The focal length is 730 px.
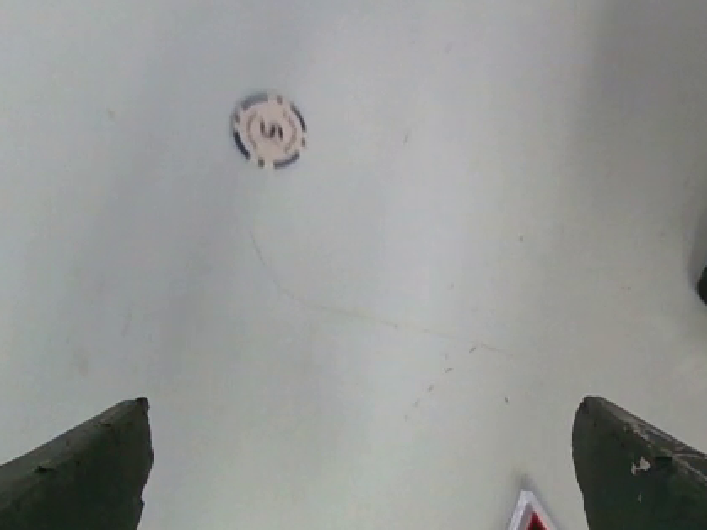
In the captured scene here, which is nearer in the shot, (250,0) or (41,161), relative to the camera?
(41,161)

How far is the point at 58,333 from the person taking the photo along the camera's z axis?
34.8 centimetres

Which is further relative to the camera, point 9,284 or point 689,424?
point 689,424

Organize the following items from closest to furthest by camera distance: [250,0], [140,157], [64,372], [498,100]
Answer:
[64,372], [140,157], [250,0], [498,100]

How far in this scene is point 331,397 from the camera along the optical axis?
1.243ft

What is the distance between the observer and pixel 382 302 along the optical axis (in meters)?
0.399

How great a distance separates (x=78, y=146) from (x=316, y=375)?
16.7 centimetres

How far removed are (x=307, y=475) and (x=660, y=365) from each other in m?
0.231

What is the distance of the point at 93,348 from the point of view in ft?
1.153

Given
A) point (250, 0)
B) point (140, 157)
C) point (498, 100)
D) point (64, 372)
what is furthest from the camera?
point (498, 100)

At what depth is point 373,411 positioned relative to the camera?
38.4 centimetres

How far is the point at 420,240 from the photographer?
414 millimetres

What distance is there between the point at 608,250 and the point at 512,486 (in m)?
0.159

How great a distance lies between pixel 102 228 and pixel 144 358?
0.224 feet

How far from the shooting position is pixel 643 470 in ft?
0.352

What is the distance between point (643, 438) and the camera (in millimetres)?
112

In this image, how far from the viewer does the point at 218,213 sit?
0.384m

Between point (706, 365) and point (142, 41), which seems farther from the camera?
point (706, 365)

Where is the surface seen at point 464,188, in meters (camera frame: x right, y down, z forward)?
(0.065, -0.044, 0.430)

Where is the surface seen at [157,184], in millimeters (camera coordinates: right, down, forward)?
(-100, -40, 378)

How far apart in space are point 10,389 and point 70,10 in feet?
0.639

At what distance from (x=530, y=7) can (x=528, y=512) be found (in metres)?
0.311

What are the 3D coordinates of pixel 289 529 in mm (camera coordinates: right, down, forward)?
(-32, 133, 358)
